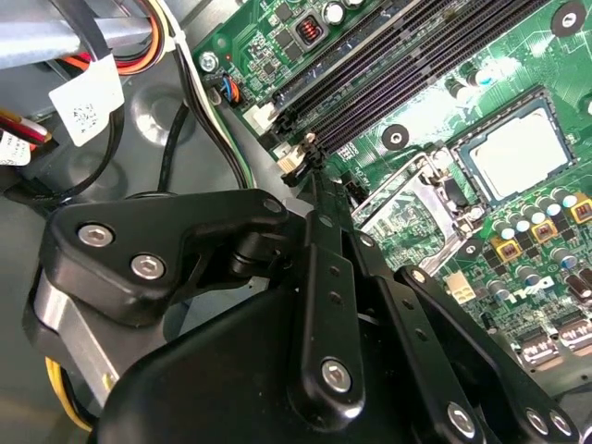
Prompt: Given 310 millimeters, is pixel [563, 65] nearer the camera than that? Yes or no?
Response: yes

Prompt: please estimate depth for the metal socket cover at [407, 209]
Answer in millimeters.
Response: Its depth is about 181 millimeters.

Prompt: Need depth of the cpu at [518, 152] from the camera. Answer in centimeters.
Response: Approximately 15.7 centimeters.

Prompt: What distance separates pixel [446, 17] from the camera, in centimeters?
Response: Around 13.7 centimeters.

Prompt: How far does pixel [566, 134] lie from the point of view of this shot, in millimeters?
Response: 159 millimeters from the camera.

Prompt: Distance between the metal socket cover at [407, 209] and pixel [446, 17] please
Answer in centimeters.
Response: I get 8.4 centimeters.

